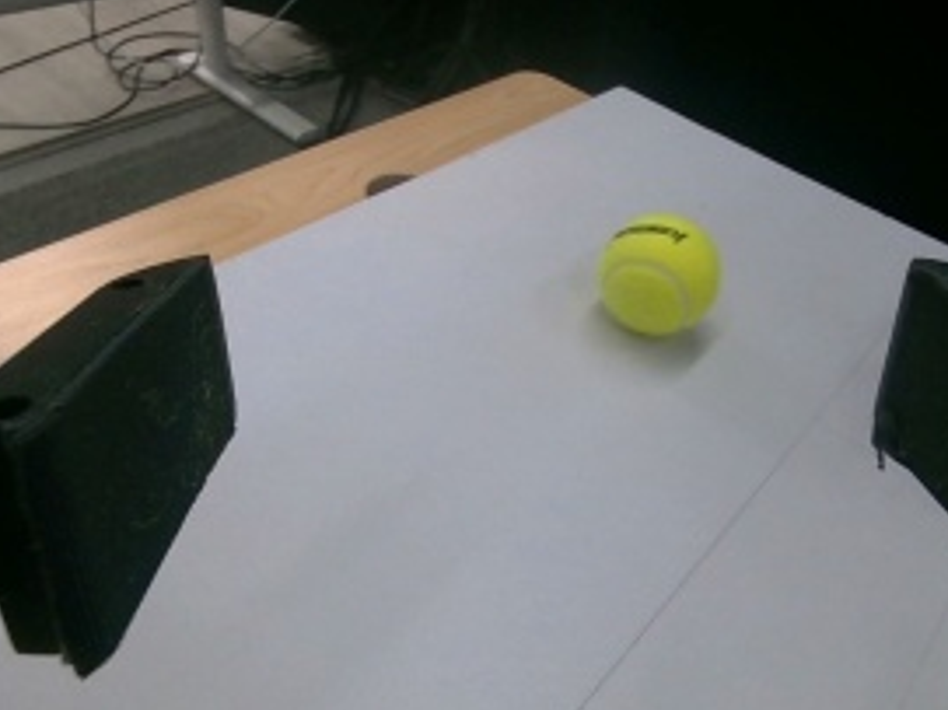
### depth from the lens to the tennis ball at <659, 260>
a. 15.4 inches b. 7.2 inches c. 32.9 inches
a

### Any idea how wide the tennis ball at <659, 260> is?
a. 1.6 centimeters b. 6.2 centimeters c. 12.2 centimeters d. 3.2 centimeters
b

